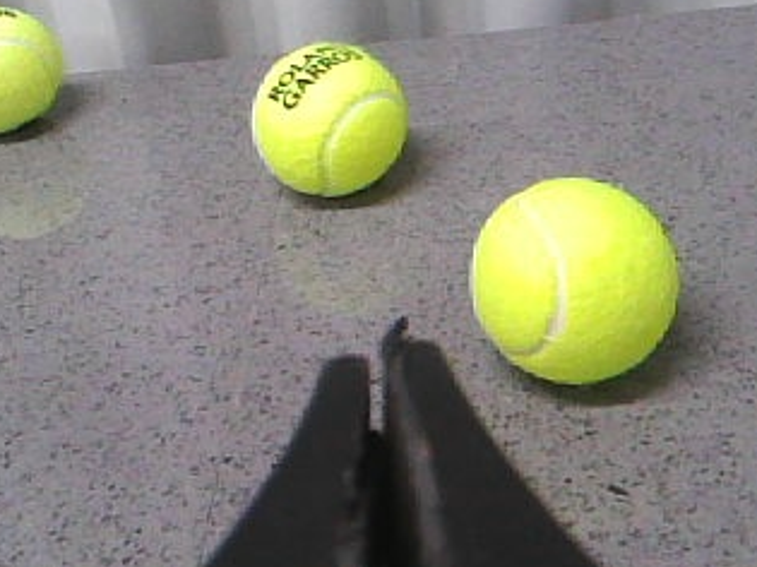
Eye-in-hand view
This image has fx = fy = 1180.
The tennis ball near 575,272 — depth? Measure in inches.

I'd estimate 14.3 in.

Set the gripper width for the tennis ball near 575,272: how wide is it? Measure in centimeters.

It measures about 6.5 cm.

